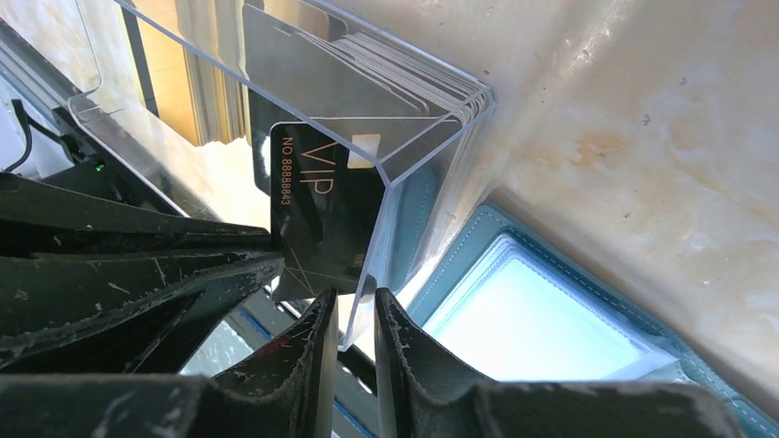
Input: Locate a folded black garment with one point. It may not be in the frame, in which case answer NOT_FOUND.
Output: NOT_FOUND
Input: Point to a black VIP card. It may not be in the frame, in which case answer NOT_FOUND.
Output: (324, 224)
